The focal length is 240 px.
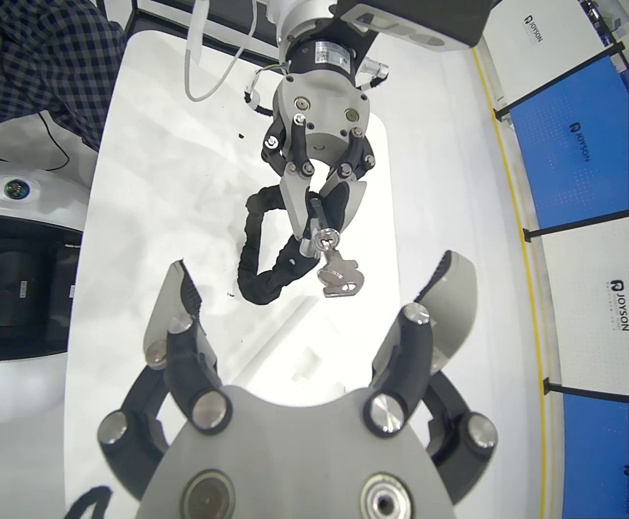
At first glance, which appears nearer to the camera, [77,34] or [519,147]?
[77,34]

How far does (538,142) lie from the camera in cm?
231.0

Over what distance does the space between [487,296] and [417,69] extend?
81.38 inches

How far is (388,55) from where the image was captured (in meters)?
1.83

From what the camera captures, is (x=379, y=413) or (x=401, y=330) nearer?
(x=379, y=413)

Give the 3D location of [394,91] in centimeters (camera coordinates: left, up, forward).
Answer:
(-70.0, 125.2, 176.0)

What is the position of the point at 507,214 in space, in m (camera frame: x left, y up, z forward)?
(-2.046, 0.369, 2.226)

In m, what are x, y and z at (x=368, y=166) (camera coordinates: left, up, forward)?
(-0.052, 0.070, 0.193)

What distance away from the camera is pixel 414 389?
65mm

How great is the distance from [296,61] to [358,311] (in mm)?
426

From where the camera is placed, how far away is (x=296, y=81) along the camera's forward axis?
0.579 feet

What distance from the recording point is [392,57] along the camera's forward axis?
1854mm

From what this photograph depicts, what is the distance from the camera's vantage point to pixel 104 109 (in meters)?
0.41

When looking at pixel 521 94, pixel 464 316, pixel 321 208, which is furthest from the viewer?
pixel 521 94

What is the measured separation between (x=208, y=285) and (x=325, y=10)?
0.37 metres

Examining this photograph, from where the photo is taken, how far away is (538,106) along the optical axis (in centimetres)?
229.1

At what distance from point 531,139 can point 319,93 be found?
11.524 feet

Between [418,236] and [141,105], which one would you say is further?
[418,236]

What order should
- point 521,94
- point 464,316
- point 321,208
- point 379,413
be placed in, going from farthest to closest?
point 521,94
point 321,208
point 464,316
point 379,413

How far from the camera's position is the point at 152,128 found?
38.1 centimetres

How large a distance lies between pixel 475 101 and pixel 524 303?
7.211 feet

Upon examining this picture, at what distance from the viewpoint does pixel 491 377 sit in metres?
1.64

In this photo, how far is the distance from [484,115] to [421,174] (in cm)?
169.4
